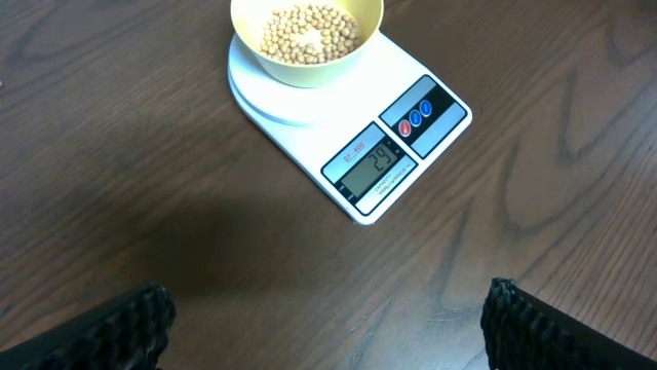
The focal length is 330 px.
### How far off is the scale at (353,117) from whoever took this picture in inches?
11.6 inches

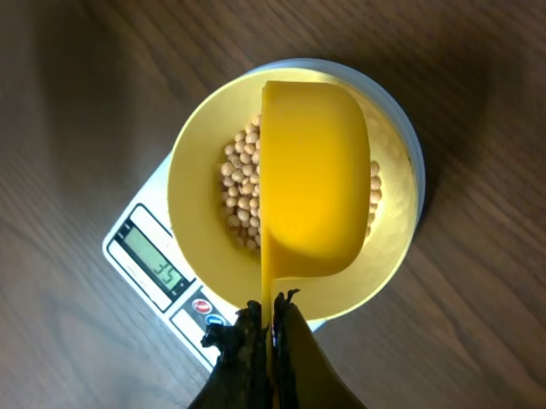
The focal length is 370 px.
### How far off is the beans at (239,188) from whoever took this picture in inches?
8.4 inches

